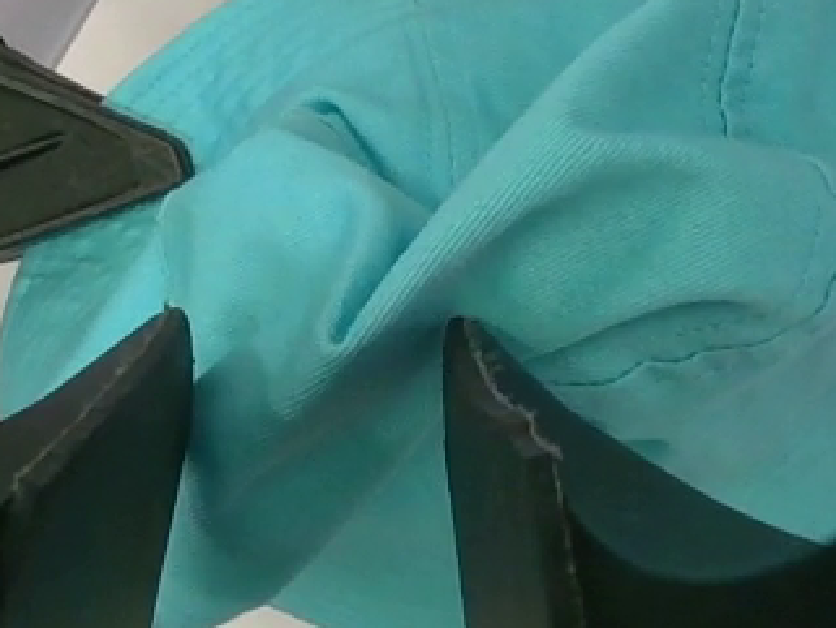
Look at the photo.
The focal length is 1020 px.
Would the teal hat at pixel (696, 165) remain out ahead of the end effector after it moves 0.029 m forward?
no
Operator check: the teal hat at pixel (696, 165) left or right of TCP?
right
